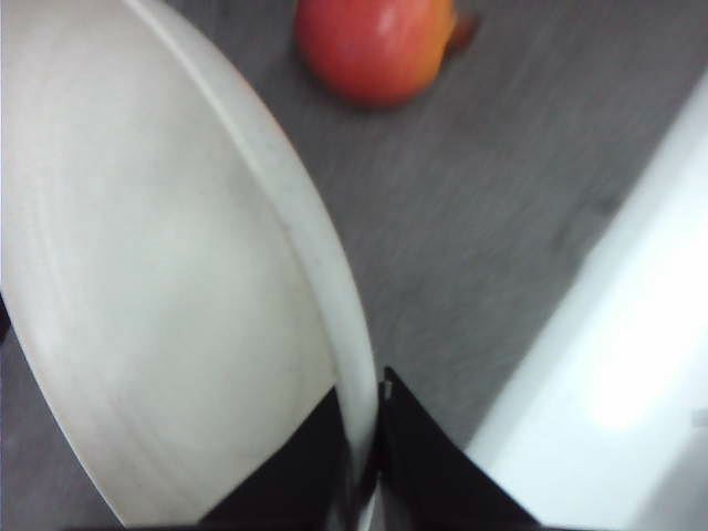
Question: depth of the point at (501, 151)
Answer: 28.0 cm.

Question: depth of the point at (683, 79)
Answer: 26.3 cm.

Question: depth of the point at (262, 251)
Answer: 12.7 cm.

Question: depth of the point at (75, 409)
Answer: 21.5 cm.

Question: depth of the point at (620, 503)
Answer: 26.2 cm.

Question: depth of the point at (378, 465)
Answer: 10.9 cm.

